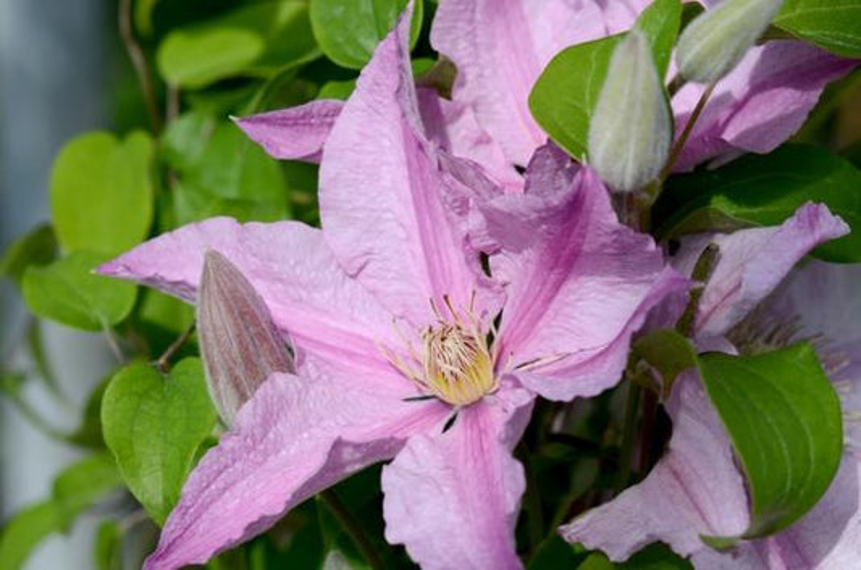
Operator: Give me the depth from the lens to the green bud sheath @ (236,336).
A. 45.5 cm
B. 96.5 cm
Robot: A
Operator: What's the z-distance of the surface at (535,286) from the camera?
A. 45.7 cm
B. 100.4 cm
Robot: A
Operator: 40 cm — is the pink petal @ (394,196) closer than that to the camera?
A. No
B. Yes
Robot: A
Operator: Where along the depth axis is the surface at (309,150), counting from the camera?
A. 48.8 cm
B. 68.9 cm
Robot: A
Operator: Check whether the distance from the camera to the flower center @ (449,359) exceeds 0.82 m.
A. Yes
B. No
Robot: B
